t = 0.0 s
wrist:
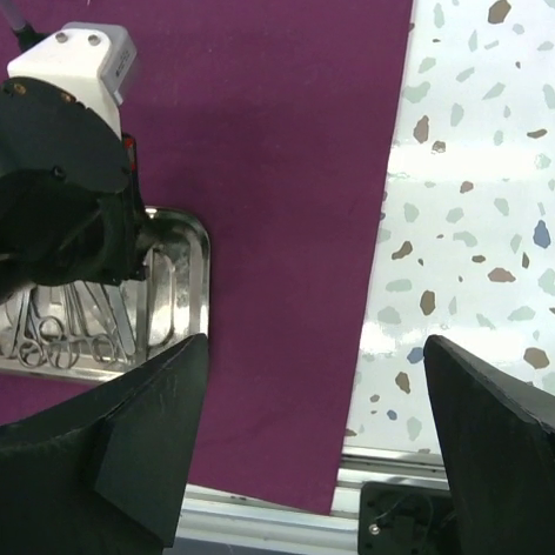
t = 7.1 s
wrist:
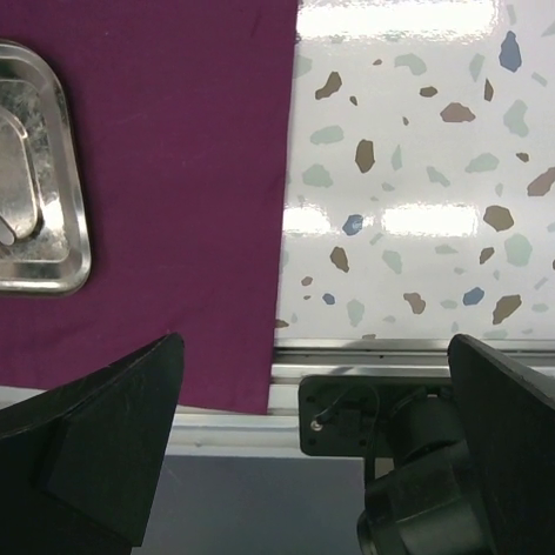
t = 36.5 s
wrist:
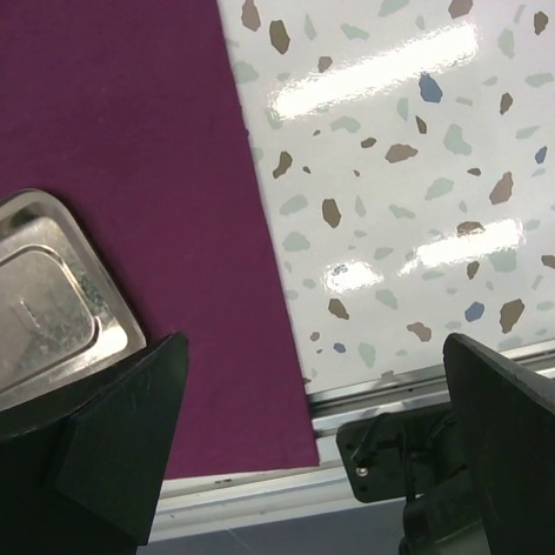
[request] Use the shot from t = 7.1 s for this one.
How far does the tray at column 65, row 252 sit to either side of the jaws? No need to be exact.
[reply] 178 millimeters to the left
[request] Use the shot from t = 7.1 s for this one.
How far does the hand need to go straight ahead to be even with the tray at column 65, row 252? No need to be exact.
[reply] 145 millimeters
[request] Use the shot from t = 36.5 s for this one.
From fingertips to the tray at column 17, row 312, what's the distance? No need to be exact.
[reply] 335 millimeters
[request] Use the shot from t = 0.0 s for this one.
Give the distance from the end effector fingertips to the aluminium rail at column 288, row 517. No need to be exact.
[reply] 336 millimeters
